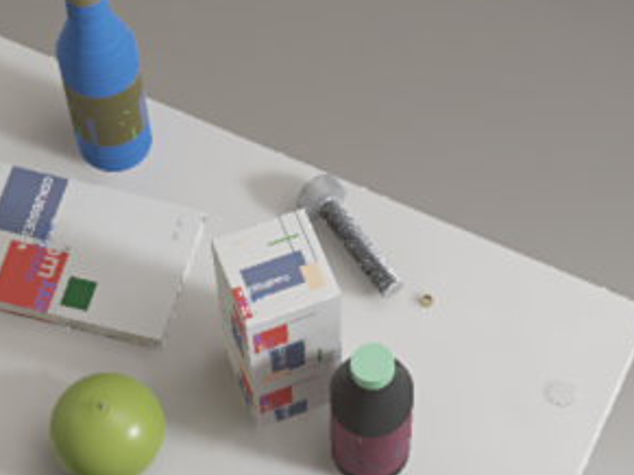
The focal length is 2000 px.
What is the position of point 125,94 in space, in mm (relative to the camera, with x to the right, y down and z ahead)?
(-145, -109, 1559)

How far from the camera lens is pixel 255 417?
5.013ft

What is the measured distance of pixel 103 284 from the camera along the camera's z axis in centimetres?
158.4

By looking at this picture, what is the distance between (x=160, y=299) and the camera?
1.577 metres

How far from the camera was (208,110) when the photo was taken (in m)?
2.539

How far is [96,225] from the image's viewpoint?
5.275ft

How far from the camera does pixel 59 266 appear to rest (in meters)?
1.591

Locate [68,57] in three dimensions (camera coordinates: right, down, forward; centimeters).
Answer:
(-18.3, -13.3, 152.3)

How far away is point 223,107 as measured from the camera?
254.0 centimetres

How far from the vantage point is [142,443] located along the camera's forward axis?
147.6 cm

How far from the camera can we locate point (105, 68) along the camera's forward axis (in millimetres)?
1523
